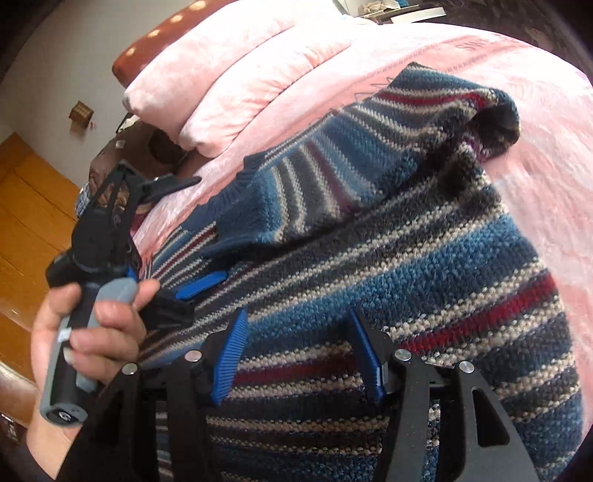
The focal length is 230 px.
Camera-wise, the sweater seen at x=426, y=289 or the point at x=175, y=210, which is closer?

The sweater seen at x=426, y=289.

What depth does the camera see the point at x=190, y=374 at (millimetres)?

~65 millimeters.

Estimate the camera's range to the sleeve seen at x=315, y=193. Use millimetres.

~174 millimeters.

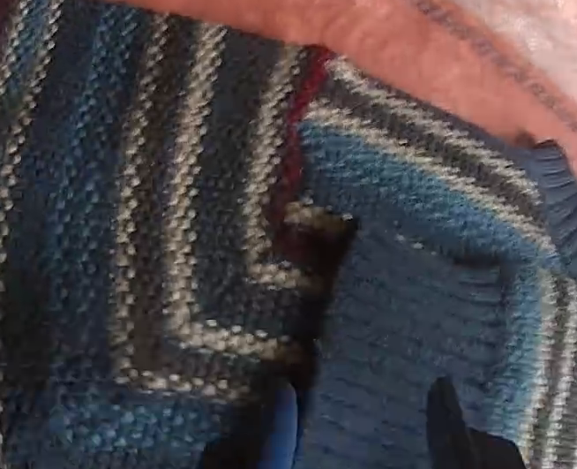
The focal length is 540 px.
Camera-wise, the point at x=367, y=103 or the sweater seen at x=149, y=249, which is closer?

The sweater seen at x=149, y=249.

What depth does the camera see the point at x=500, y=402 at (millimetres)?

~183 millimeters.

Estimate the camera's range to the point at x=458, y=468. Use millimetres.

~84 millimeters.

